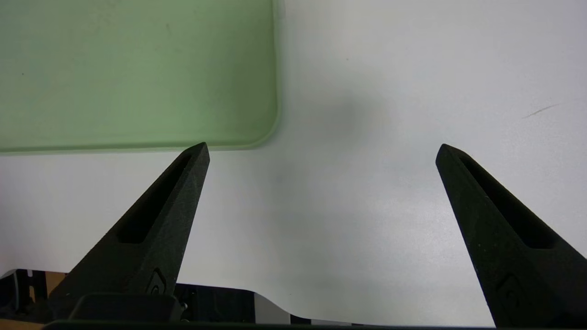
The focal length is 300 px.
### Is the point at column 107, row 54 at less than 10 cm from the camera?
no

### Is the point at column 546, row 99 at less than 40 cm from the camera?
yes

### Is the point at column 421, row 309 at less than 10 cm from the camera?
no

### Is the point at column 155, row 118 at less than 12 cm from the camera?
no

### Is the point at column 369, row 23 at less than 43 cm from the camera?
yes

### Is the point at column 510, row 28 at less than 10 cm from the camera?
no

